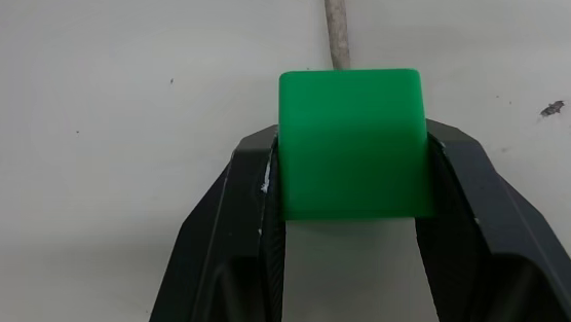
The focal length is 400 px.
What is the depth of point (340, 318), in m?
0.076
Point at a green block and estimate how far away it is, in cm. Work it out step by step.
Location: (352, 144)
Opposite edges: (352, 70), (357, 219)
Size in the image = √((357 − 352)² + (219 − 70)²) = 149 px
Physical size ≈ 2.8 cm
Distance from the camera = focal length × physical size ÷ size in the image = 400 × 2.8 ÷ 149 = 7.5 cm
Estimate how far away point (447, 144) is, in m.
0.075
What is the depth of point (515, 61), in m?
0.103
